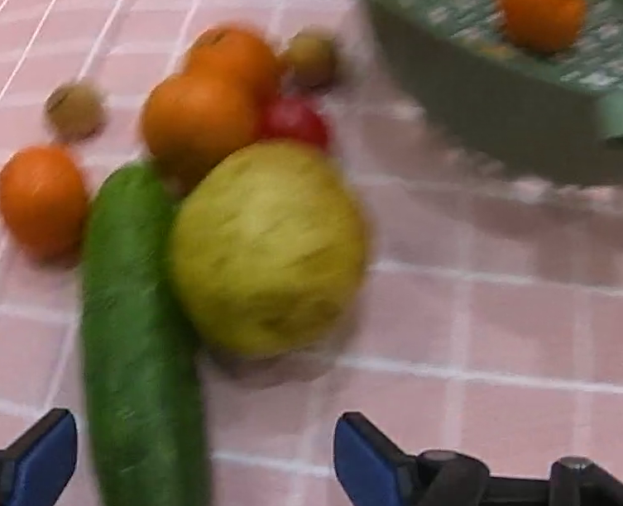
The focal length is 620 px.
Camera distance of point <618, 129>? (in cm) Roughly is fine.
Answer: That's 15 centimeters.
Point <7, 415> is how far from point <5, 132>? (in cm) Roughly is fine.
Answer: Straight line: 15 centimeters.
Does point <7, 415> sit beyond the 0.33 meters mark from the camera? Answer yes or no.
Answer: No
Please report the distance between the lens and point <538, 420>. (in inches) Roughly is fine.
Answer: Roughly 8 inches.
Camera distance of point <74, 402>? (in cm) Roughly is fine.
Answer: Maybe 21 centimeters.
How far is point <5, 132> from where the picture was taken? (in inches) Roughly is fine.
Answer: About 11 inches.
